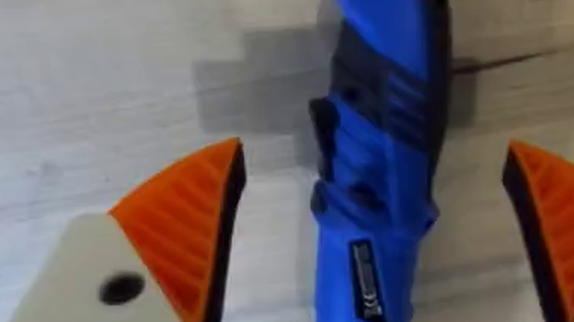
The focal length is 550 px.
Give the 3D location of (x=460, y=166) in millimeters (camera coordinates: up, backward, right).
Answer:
(-3, -268, 87)

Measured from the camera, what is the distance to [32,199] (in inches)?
11.11

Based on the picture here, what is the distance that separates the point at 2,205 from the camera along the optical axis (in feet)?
0.931

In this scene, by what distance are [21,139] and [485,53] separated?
0.213 meters

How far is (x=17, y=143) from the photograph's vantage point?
26.9 cm

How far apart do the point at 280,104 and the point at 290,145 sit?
21 millimetres

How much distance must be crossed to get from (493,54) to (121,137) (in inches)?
6.86

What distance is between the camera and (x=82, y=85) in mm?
255

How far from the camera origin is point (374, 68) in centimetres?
18.4

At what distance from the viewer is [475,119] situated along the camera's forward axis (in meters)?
0.256

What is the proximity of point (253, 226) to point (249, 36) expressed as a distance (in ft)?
0.321

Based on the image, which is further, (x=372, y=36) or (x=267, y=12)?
(x=267, y=12)

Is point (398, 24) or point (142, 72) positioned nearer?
point (398, 24)

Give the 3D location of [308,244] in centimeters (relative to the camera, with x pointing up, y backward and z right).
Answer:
(-4.4, -29.2, 1.1)

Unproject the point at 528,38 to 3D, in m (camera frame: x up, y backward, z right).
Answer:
(0.056, -0.236, 0.109)

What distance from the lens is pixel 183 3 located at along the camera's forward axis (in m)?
0.236

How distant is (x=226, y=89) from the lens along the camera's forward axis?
0.831 feet

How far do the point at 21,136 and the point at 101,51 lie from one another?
0.185 feet

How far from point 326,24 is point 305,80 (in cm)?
2.7

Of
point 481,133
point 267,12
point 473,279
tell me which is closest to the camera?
point 267,12

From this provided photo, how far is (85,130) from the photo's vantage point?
0.265m

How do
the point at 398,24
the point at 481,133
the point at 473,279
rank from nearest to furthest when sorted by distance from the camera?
the point at 398,24
the point at 481,133
the point at 473,279

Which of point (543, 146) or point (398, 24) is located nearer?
point (398, 24)
